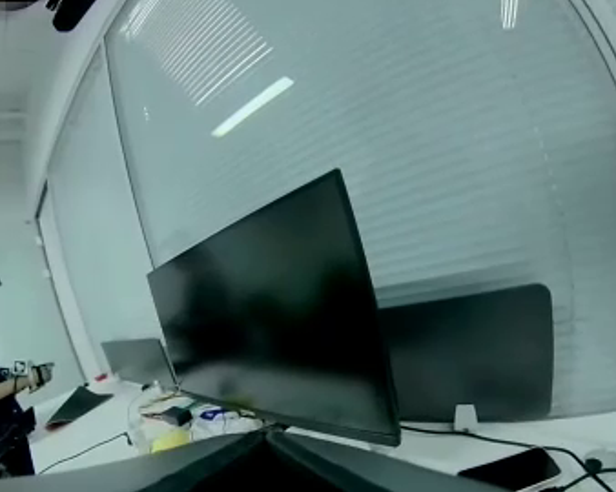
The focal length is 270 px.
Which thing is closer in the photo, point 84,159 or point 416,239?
point 416,239

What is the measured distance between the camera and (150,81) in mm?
782

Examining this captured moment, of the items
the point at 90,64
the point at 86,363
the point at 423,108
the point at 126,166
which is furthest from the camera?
the point at 86,363

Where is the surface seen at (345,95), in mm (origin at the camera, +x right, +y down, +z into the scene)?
(74, -280, 500)

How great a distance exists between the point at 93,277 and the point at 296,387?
4.659ft

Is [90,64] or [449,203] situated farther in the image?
[90,64]

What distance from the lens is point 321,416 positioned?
0.370 metres

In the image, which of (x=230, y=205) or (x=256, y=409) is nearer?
(x=256, y=409)

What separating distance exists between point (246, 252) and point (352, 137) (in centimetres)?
28.6

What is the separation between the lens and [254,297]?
1.392 ft

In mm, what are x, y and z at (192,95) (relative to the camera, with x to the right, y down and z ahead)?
(-303, -427, 692)

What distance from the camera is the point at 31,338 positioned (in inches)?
65.69

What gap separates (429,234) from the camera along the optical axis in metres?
0.461

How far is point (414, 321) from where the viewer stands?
0.446 meters

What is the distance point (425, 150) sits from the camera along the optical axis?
449 mm

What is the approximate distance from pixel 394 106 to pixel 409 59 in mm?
88

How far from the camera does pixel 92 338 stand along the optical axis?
1.438 m

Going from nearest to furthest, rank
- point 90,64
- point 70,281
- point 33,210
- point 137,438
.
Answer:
point 137,438 → point 90,64 → point 70,281 → point 33,210

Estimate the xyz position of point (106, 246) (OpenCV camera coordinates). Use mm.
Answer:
(-921, -25, 1075)

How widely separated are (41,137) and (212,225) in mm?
2076

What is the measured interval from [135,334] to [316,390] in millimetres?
1054

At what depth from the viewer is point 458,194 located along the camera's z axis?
43.1 centimetres

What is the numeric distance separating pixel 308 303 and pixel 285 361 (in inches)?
4.46
